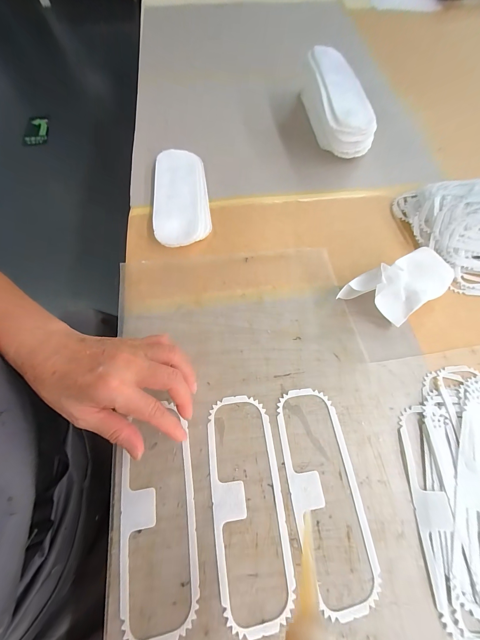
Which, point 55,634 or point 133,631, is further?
point 55,634

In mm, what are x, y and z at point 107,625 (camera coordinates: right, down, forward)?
(-110, 255, 214)

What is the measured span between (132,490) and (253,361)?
180 mm

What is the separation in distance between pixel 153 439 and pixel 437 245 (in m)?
0.447

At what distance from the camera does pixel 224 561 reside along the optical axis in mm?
235

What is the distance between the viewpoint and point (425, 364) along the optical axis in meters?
0.312

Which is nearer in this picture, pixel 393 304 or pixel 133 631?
pixel 133 631

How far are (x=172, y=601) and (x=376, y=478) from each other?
0.724 ft

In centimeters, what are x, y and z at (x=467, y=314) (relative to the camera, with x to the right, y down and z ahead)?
(30.3, -0.7, 34.2)

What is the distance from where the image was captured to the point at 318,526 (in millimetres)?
249

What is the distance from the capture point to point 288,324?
33.2cm

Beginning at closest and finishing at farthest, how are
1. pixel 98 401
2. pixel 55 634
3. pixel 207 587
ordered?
1. pixel 98 401
2. pixel 207 587
3. pixel 55 634

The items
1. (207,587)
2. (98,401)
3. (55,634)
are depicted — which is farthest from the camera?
(55,634)

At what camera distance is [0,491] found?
0.622ft

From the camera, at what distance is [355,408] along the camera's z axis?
29.2 centimetres

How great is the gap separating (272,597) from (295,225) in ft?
1.384

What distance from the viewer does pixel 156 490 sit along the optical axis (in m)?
0.256

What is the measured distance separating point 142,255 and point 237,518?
33.1 cm

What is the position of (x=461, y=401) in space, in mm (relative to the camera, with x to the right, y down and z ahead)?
(250, 92, 290)

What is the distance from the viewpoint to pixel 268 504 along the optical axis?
0.256 m

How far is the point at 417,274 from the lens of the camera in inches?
12.39

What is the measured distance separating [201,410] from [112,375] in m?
0.115

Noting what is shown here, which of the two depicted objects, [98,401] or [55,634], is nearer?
[98,401]
